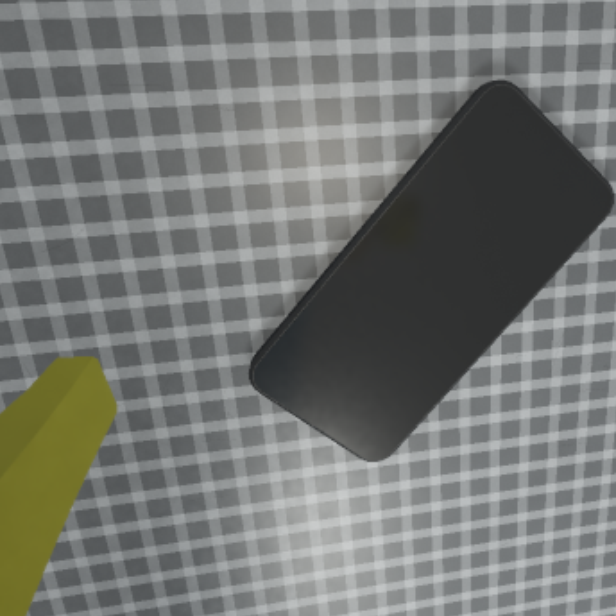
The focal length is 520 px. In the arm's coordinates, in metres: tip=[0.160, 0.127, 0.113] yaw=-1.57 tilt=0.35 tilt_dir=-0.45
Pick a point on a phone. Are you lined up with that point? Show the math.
Phone: at (434, 274)
Going straight down, the gripper lands at: (336, 250)
Offset right in the image ≈ 0.038 m
Offset up in the image ≈ -0.010 m
Image right, in the arm's axes = (cos(yaw), sin(yaw)) = (cos(-1.57), sin(-1.57)) = (0.001, -1.000)
Image up, in the arm's axes = (-sin(yaw), cos(yaw)) = (1.000, 0.001)
Move = offset right · image right + offset up · image up = 0.038 · (0.001, -1.000) + (-0.010) · (1.000, 0.001) = (-0.010, -0.038) m
Goal = tip + move = (0.160, 0.127) + (-0.010, -0.038) = (0.150, 0.089) m
Distance to move = √((-0.010)² + (-0.038)²) = 0.039 m
Lined up (within 0.02 m)? 0.039 ≥ 0.02, so no
